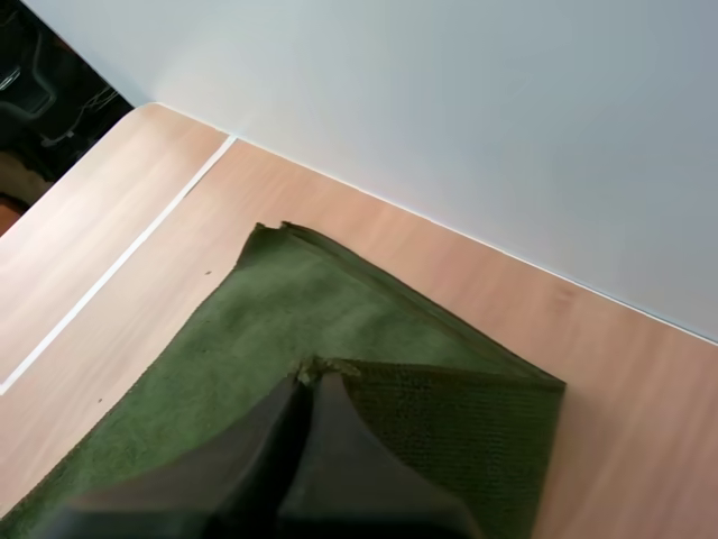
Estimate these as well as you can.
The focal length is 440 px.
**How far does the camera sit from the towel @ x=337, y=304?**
274 mm

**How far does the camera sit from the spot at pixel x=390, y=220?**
300 mm

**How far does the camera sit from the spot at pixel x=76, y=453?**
300 mm

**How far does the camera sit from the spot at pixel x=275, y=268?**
313 mm

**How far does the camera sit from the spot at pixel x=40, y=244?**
473 mm

